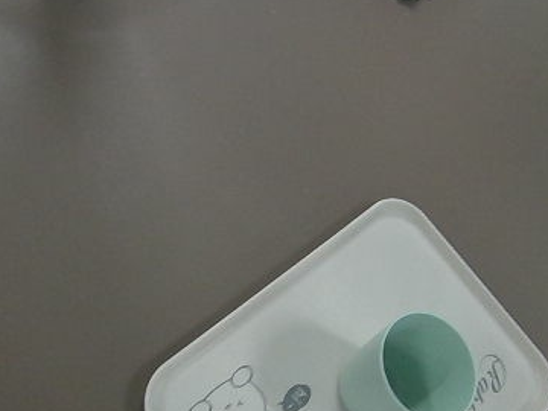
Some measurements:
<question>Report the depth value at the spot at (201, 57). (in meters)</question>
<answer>0.623</answer>
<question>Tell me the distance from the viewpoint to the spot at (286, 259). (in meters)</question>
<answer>0.571</answer>
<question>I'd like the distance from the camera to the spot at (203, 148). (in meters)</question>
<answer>0.585</answer>
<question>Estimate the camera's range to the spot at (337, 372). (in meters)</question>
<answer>0.543</answer>
